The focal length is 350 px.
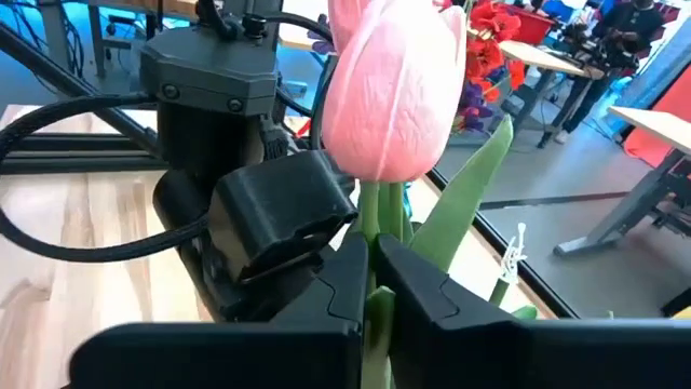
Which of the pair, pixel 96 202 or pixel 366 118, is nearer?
pixel 366 118

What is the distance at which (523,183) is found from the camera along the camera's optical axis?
9.254ft

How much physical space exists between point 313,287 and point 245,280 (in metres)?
0.09

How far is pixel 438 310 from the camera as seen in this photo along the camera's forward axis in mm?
61

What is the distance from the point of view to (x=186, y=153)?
0.564ft

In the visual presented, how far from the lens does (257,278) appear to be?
15.2 cm

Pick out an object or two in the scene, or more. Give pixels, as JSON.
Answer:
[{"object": "leaf", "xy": [464, 200]}]

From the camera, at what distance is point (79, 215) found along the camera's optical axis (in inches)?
17.27

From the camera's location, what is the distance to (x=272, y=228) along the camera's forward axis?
4.70 inches

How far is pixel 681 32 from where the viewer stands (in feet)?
12.96

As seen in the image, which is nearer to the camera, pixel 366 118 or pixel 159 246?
pixel 366 118

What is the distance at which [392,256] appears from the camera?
87mm

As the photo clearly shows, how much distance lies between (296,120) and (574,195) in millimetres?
2977

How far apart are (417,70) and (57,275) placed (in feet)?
1.47

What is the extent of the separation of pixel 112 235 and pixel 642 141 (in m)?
5.37

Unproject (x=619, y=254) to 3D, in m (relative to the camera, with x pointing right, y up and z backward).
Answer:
(1.882, -0.438, -2.360)

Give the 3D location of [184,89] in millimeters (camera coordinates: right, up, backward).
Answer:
(-67, 43, -147)

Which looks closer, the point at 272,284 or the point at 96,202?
the point at 272,284
